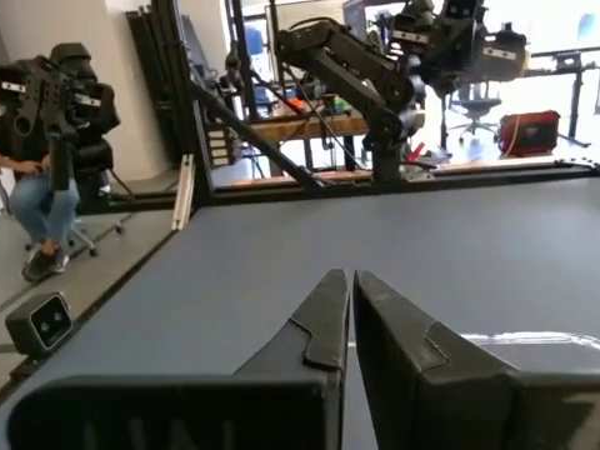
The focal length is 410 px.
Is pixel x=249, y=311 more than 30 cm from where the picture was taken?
yes
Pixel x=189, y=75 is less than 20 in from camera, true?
no
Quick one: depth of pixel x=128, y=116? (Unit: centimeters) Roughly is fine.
360
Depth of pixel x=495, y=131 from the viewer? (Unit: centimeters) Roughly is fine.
393
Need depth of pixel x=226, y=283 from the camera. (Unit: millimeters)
506
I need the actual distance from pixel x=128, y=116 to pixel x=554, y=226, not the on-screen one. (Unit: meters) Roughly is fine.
3.70
